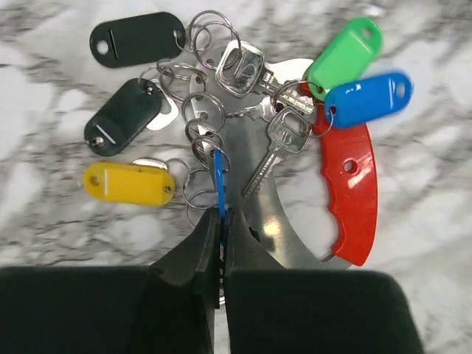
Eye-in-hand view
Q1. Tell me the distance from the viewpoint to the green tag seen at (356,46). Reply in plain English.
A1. The distance from the camera to the green tag seen at (356,46) is 5.7in.

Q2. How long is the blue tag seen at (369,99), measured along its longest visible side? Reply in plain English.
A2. The overall length of the blue tag seen at (369,99) works out to 1.9in.

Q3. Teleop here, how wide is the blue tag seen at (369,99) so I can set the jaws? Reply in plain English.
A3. The real width of the blue tag seen at (369,99) is roughly 0.8in.

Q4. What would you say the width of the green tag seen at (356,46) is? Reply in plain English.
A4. The width of the green tag seen at (356,46) is 0.9in.

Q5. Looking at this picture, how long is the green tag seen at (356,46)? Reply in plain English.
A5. The longest measurement of the green tag seen at (356,46) is around 1.9in.

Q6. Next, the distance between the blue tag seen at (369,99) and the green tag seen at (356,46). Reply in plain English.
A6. The straight-line distance between the blue tag seen at (369,99) and the green tag seen at (356,46) is 1.1in.

